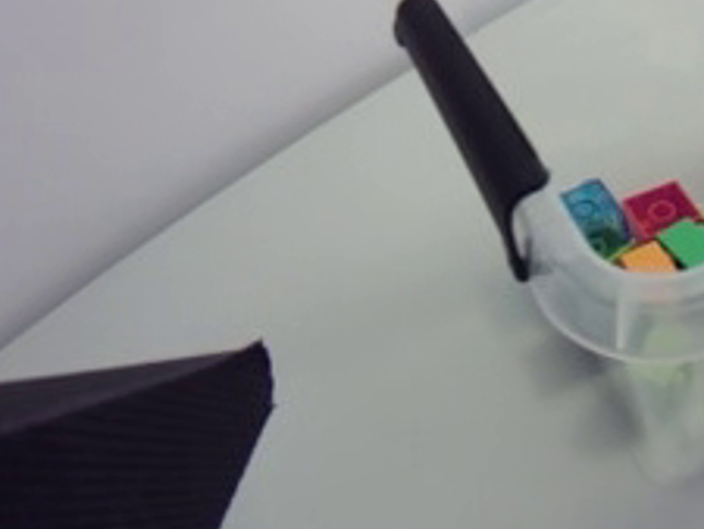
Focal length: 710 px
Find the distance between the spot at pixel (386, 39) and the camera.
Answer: 50.5 centimetres
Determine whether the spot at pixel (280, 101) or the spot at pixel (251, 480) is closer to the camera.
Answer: The spot at pixel (251, 480)
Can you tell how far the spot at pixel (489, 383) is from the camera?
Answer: 33.1 centimetres
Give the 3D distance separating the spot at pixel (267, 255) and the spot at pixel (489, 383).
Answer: 17.3 centimetres
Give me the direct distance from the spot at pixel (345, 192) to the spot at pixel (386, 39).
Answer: 13.4 centimetres
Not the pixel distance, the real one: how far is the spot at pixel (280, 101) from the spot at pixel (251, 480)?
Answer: 27.0 centimetres
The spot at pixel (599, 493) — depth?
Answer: 27.7 centimetres
